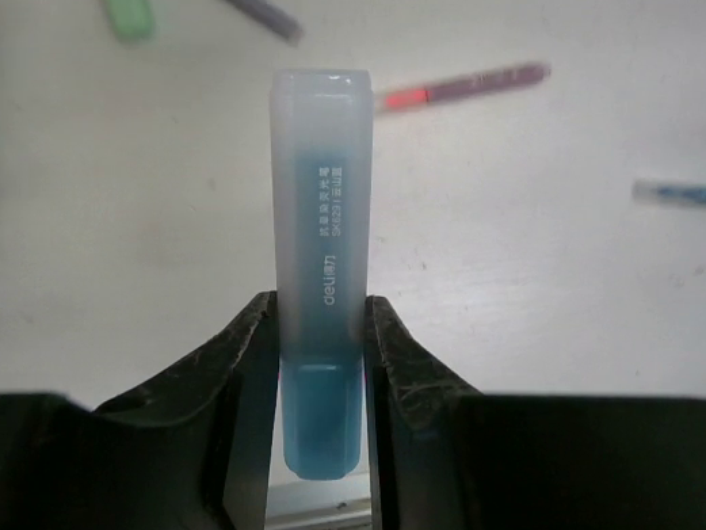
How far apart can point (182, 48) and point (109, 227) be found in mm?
126

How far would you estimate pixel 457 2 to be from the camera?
0.35 meters

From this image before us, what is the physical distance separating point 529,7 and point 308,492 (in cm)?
36.6

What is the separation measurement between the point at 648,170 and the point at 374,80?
7.95 inches

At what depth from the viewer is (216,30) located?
33.8cm

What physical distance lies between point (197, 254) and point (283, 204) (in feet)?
0.79

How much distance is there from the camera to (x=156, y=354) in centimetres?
35.4

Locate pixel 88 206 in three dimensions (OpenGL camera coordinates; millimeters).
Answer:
(-172, 38, -341)

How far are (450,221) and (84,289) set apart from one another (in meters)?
0.25

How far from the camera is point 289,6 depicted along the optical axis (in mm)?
341

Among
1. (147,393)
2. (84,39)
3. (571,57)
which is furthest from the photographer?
(571,57)

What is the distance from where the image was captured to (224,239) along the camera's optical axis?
351mm

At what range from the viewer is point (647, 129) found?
36.9 cm

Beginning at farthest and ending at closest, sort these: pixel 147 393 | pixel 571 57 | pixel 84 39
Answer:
pixel 571 57 → pixel 84 39 → pixel 147 393

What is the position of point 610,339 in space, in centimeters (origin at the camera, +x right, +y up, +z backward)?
(18.3, -5.3, -38.1)

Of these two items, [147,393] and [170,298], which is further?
[170,298]

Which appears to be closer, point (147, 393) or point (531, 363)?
point (147, 393)

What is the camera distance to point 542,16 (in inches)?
14.01

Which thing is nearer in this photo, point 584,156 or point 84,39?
point 84,39

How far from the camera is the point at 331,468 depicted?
152mm

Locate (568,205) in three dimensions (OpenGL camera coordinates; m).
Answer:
(0.149, 0.041, -0.369)

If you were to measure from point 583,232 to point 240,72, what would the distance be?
258 millimetres

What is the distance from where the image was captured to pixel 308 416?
5.72 inches
